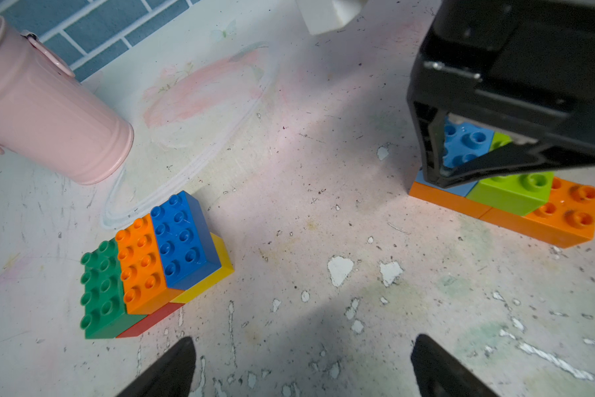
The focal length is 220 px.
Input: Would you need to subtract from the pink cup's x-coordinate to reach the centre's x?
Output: no
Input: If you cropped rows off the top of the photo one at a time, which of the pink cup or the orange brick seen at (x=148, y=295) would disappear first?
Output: the pink cup
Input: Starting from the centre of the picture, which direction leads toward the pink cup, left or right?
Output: left
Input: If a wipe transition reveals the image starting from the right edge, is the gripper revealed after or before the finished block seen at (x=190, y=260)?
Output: before
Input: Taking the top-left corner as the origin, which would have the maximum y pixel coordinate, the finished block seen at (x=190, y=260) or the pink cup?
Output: the finished block
